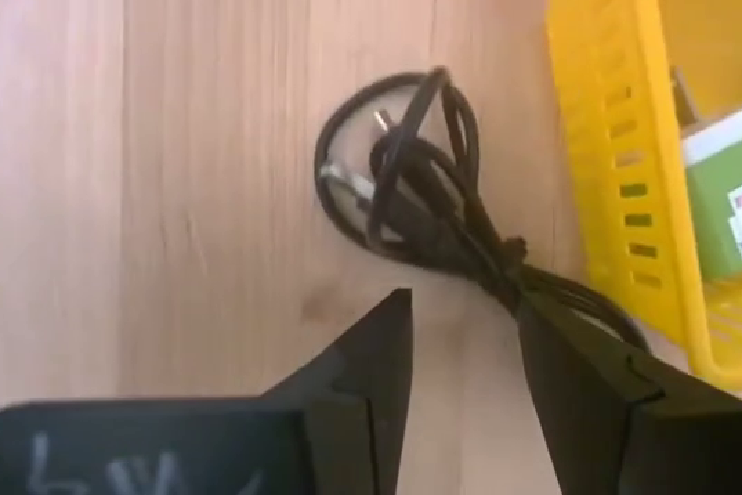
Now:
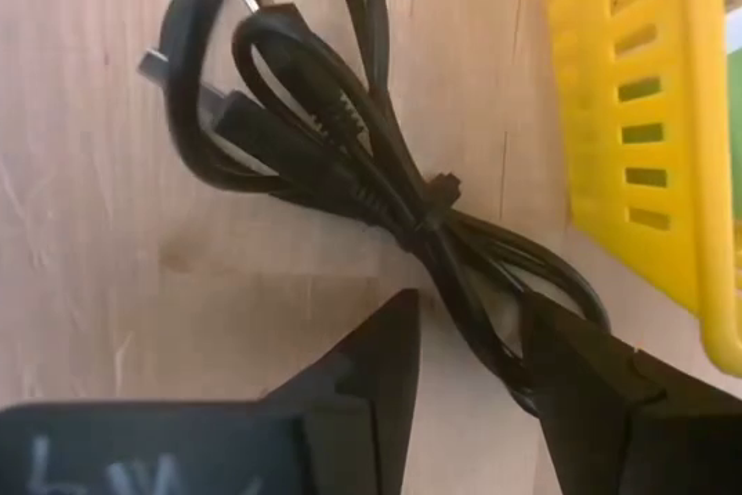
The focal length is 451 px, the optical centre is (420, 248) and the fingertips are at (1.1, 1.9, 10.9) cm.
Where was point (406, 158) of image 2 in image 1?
[488, 223]
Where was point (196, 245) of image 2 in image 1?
[329, 301]
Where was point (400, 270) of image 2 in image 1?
[481, 311]
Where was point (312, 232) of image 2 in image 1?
[415, 287]
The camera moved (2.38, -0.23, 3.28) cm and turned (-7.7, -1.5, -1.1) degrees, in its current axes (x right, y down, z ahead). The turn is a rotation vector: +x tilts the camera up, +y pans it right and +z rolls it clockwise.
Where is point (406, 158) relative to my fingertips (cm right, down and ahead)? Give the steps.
In image 1: (488, 223)
Lens distortion: small
Corrected for the turn = (488, 223) rotated by (7.7, 1.5, 1.1) degrees = (502, 163)
Disparity in x = 502 − 406 = 96 px
Pixels from centre = 502 − 420 = 82 px
Depth = (focal length × move right − pixels from centre × move ahead) / disparity = (451 × 2.38 − 82 × 3.28) / 96 = (1073.38 − 268.96) / 96 = 804.42 / 96 = 8.4 cm
Right of the camera = (x − centre x) × depth / focal length = (406 − 420) × 8.4 / 451 = -0.3 cm
Down from the camera = (y − centre y) × depth / focal length = (158 − 248) × 8.4 / 451 = -1.7 cm
Offset = (right, down, depth) − fingertips = (-0.3, -1.7, 8.4) − (1.1, 1.9, 10.9) = (-1.4, -3.6, -2.5) cm
Would the fingertips close on that exact spot? no
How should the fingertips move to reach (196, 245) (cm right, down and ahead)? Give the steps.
In image 1: (329, 301)
Lens distortion: small
Corrected for the turn = (329, 301) rotated by (7.7, 1.5, 1.1) degrees = (341, 238)
Disparity in x = 341 − 196 = 145 px
Pixels from centre = 341 − 420 = -79 px
Depth = (focal length × move right − pixels from centre × move ahead) / disparity = (451 × 2.38 − (-79) × 3.28) / 145 = (1073.38 − (-259.12)) / 145 = 1332.5 / 145 = 9.2 cm
Right of the camera = (x − centre x) × depth / focal length = (196 − 420) × 9.2 / 451 = -4.6 cm
Down from the camera = (y − centre y) × depth / focal length = (245 − 248) × 9.2 / 451 = -0.1 cm
Offset = (right, down, depth) − fingertips = (-4.6, -0.1, 9.2) − (1.1, 1.9, 10.9) = (-5.7, -2.0, -1.7) cm
Would the fingertips close on that exact spot? no
